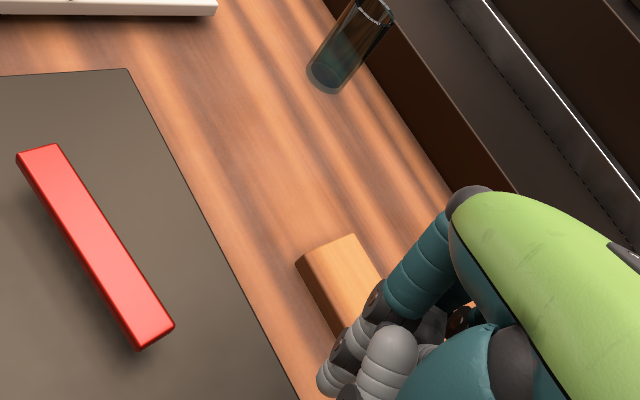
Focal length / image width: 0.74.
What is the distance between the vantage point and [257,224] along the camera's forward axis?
11.68 inches

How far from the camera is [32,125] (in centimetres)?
23.7

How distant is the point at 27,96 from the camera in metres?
0.244

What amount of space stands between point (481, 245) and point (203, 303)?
0.160m

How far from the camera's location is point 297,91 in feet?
1.247

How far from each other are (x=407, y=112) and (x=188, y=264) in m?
0.260

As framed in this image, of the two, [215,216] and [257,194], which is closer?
[215,216]

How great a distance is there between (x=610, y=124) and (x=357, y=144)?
22.9 cm

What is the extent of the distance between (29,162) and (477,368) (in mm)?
196

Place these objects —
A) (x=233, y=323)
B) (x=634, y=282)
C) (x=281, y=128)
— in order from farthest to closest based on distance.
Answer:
(x=281, y=128) > (x=233, y=323) > (x=634, y=282)

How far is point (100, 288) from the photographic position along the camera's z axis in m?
0.193

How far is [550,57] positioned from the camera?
0.442 m

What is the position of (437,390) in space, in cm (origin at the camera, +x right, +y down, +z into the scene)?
(2.3, 3.8, 9.5)

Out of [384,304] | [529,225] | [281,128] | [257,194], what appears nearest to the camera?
[529,225]

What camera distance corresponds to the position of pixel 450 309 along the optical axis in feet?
0.571

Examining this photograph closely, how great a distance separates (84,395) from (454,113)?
32.4 centimetres

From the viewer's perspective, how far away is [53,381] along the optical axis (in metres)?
0.188

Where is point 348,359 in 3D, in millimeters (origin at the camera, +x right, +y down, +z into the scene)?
(10, 56, 170)

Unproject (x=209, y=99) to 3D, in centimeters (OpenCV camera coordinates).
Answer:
(-7.6, -6.9, 32.9)

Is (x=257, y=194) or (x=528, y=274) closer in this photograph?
(x=528, y=274)

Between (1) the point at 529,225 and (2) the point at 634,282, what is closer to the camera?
(2) the point at 634,282

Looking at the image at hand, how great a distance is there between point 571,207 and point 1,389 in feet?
1.326

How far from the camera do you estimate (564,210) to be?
39.4 centimetres
